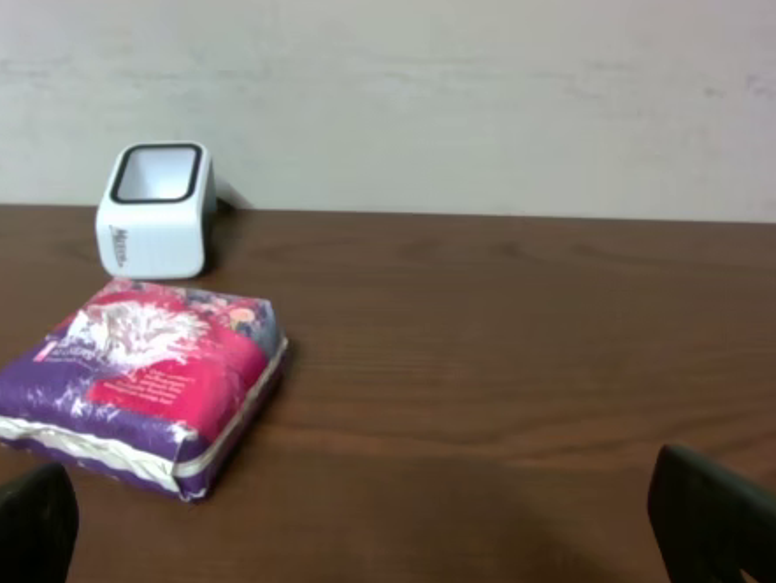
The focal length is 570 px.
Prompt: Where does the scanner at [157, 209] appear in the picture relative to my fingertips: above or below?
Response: Above

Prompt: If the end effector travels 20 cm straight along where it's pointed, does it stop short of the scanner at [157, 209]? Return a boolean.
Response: True

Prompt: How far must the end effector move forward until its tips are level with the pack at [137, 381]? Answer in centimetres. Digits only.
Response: 16.9

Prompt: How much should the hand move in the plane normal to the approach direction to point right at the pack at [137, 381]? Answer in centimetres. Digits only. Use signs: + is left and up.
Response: (10.8, -8.5)

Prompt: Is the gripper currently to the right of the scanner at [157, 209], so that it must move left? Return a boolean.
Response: True

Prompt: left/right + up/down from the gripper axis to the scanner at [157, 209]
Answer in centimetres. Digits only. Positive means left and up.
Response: (15.9, -5.4)

